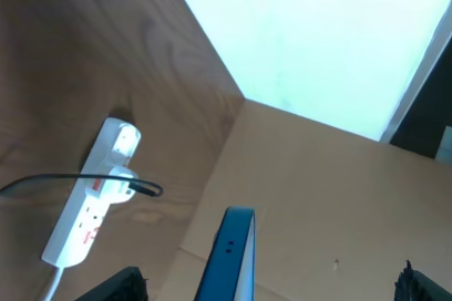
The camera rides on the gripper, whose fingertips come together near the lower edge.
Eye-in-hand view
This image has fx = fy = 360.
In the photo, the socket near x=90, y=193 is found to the left of the gripper.
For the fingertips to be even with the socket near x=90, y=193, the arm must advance 0.315 meters.
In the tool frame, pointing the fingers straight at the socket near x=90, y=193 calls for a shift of 0.233 meters to the left and 0.162 meters down.
